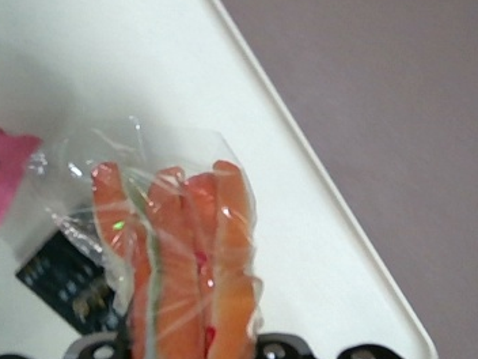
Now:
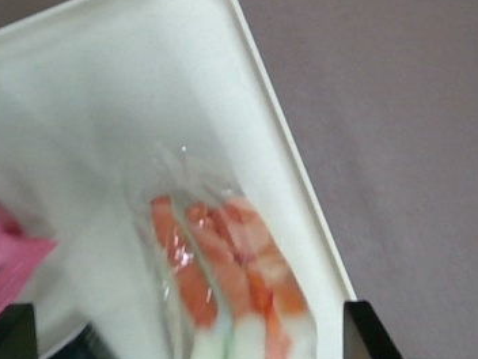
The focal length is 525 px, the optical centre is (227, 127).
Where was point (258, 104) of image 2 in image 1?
out of view
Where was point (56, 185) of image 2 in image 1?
[29, 93]
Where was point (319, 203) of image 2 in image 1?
[260, 65]
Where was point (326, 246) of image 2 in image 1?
[272, 100]
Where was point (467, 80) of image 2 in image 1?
out of view
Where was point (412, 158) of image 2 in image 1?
[331, 12]
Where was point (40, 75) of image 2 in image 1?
out of view
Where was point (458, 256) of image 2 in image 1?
[383, 88]
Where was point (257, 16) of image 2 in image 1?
out of view
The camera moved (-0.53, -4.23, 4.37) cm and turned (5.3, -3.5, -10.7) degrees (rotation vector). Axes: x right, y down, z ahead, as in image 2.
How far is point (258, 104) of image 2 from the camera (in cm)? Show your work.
Match in image 1: out of view, so can't triangulate
Depth ~ 28.0 cm
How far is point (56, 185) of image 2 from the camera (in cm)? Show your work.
Match in image 1: (29, 93)
Lens distortion: small
Without the rotation = (29, 93) rotated by (-5.3, 3.5, 10.7) degrees = (71, 109)
Disparity in y = 109 - 185 = -76 px
Pixels from centre = 109 - 127 = -18 px
Depth = (focal length * move down - pixels from centre * move ahead) / disparity = (525 * (-4.23) - (-18) * 4.37) / (-76) = (-2220.75 - (-78.66)) / (-76) = -2142.09 / (-76) = 28.2 cm
